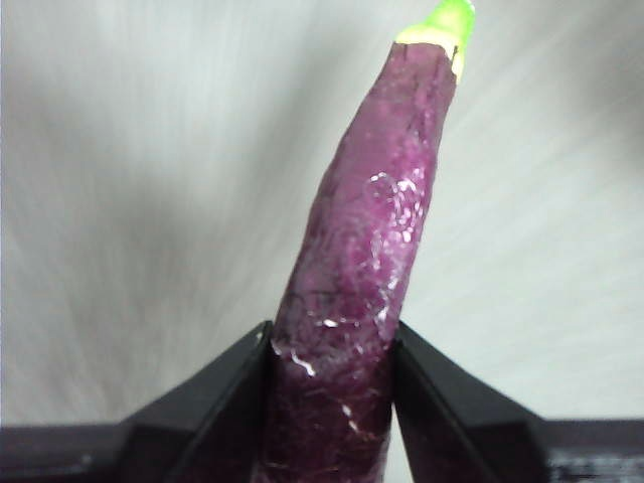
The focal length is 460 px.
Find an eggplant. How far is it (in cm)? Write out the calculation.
Position in the image: (366, 262)
Edge pixels: (306, 230), (416, 252)
Size in the image = √((416 − 306)² + (252 − 230)²) = 112 px
True size ≈ 2.7 cm
Depth = focal length × true size / size in the image = 460 × 2.7 / 112 = 11.1 cm
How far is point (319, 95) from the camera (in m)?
0.208
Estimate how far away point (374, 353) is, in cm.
10.4
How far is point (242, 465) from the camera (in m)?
0.100
